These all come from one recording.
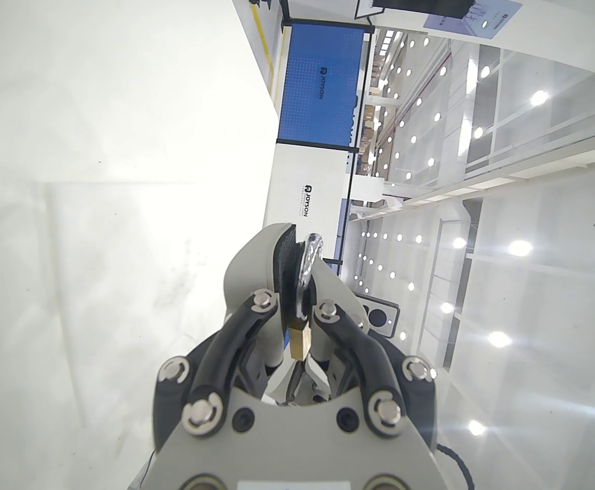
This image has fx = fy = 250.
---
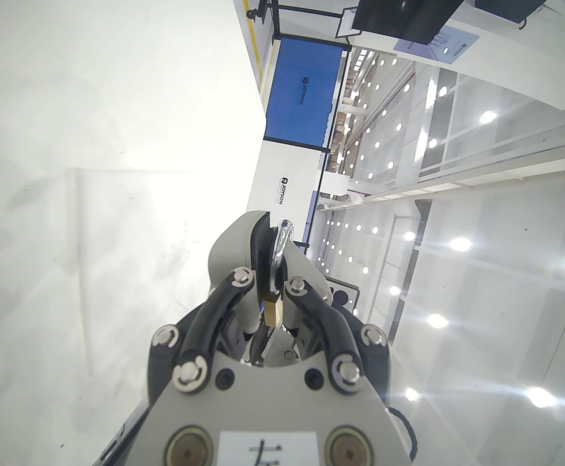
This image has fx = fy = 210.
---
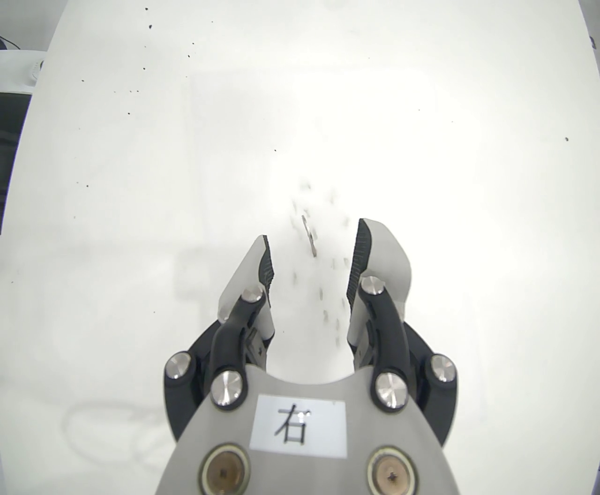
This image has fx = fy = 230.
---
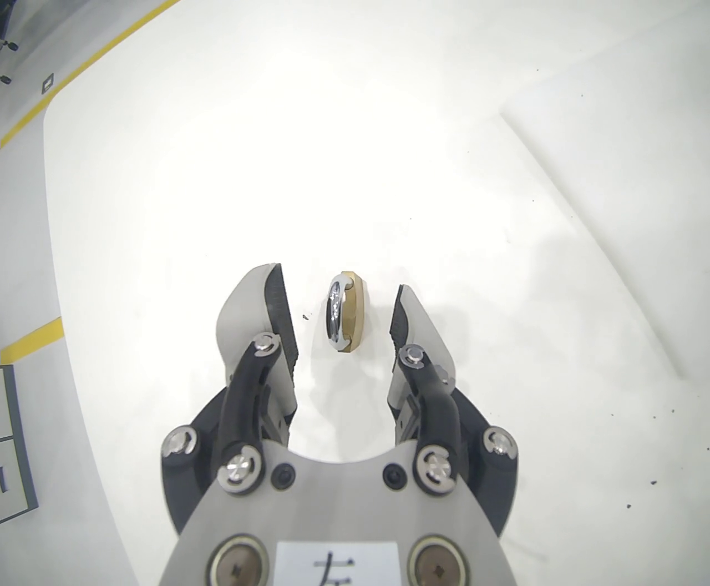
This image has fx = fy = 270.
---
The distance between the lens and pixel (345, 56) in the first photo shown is 3.0 m.
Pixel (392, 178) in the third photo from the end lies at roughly 6.9 m from the camera.
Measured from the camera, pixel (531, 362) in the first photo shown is 4.6 m away.
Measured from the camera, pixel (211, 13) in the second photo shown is 0.2 m away.
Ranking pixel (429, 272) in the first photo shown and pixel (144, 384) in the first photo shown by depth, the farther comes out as pixel (429, 272) in the first photo shown.
